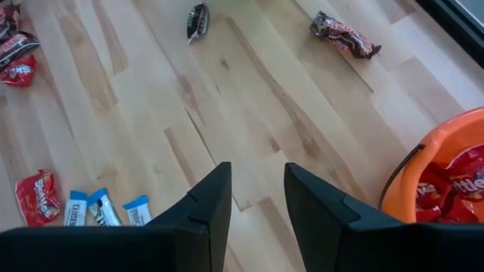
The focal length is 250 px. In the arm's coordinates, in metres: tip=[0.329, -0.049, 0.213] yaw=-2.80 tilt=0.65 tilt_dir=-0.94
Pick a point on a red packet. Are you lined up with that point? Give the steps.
Red packet: at (38, 200)
Going straight down, the gripper lands at: (284, 192)
Offset right in the image: about -0.348 m
Offset up in the image: about -0.013 m
Image right, in the arm's axes = (cos(yaw), sin(yaw)) = (cos(-2.80), sin(-2.80)) = (-0.942, -0.335)
Image up, in the arm's axes = (-sin(yaw), cos(yaw)) = (0.335, -0.942)
Move = offset right * image right + offset up * image up = -0.348 * (-0.942, -0.335) + (-0.013) * (0.335, -0.942) = (0.323, 0.129) m
Target = tip + move = (0.329, -0.049) + (0.323, 0.129) = (0.652, 0.080) m
Distance to move = sqrt(0.323^2 + 0.129^2) = 0.348 m
Lined up (within 0.02 m)? 0.348 >= 0.02, so no
